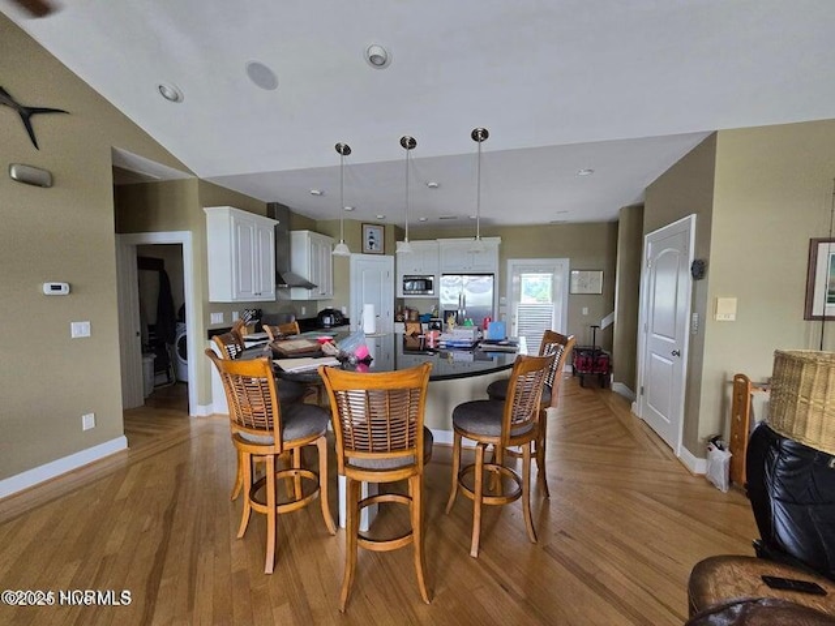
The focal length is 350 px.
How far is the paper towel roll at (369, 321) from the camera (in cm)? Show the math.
Edges: (369, 303), (369, 335)
Real size ≈ 25.1 cm
Size in the image = 335 - 303 = 32 px
Depth = focal length * real size / size in the image = 350 * 25.1 / 32 = 274.5 cm
